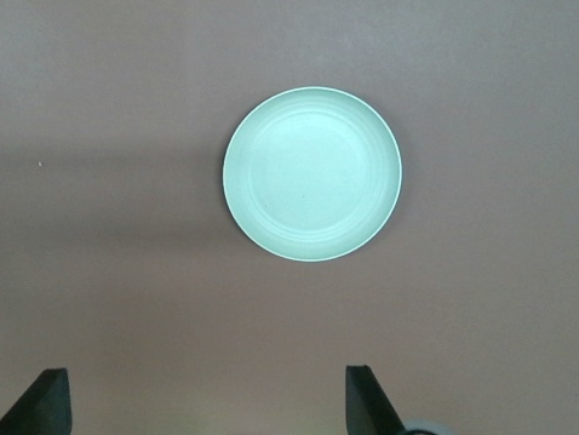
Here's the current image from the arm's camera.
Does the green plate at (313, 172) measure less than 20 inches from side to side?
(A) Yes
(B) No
(A)
